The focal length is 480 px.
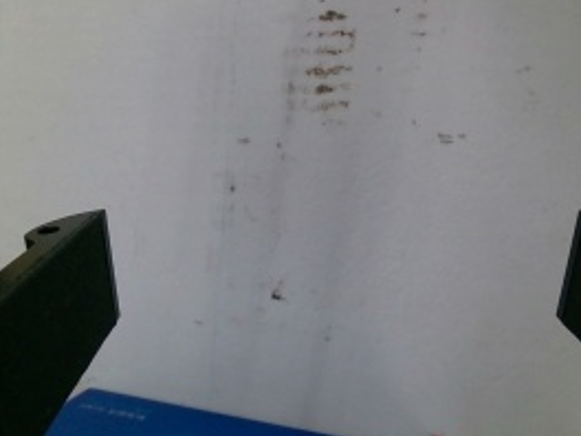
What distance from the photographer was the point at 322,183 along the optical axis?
30.2cm

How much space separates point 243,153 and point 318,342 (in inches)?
5.18

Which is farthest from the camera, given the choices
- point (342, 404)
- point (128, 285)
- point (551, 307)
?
point (128, 285)

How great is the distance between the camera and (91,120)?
1.089ft

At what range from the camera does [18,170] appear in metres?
0.346

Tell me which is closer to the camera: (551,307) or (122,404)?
(551,307)

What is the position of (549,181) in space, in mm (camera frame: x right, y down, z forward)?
(151, -21, 276)

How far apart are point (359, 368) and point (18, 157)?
281 mm

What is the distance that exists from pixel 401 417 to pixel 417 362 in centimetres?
3.7

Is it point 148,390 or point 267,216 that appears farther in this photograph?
point 148,390

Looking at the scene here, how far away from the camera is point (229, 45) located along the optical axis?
12.18 inches

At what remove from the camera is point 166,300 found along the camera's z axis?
0.328 meters

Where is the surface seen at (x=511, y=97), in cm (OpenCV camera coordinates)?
(13.0, -7.0, 27.8)

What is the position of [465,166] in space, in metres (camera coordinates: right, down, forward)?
(0.105, -0.031, 0.285)

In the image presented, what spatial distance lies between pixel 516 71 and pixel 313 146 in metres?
0.127

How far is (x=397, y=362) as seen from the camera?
0.299 m

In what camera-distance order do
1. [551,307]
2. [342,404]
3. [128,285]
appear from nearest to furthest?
[551,307] → [342,404] → [128,285]

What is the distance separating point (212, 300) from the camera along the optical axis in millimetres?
321

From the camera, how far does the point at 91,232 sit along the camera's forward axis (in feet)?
0.301

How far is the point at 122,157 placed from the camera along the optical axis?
329mm

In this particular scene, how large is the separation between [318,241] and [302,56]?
0.384ft

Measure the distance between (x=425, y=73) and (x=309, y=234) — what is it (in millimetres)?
121
